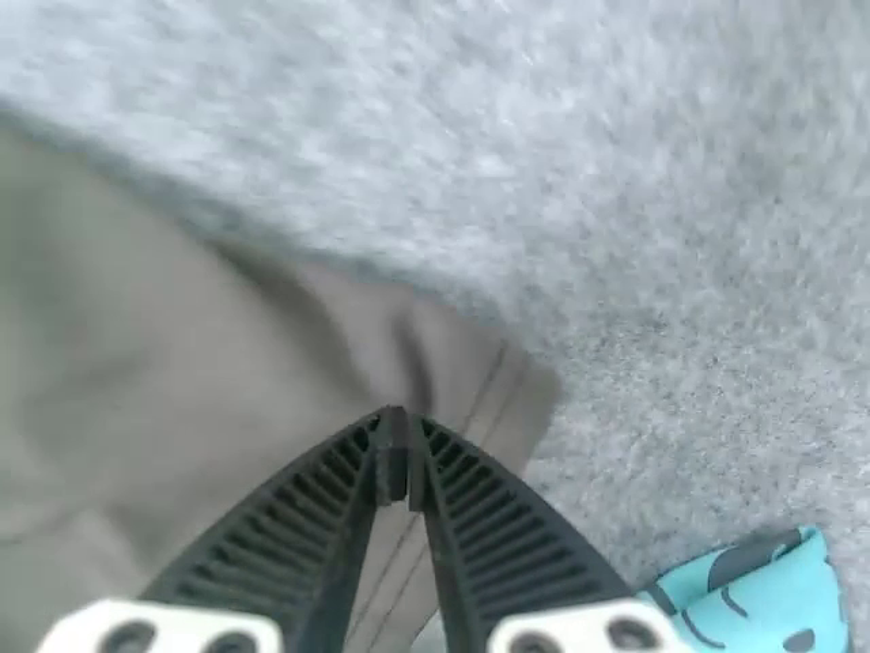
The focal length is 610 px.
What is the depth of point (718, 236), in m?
0.17
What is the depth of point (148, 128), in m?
0.15
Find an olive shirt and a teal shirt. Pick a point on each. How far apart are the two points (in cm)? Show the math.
Olive shirt: at (163, 355), depth ≈ 16.2 cm
Teal shirt: at (742, 599), depth ≈ 18.2 cm
Difference in the image plane ≈ 17.8 cm
Depth difference = 18.2 - 16.2 = 2.0 cm
Total distance = √(difference in the image plane² + depth difference²) = √(17.8² + 2.0²) = 17.9 cm
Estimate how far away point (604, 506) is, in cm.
19.0
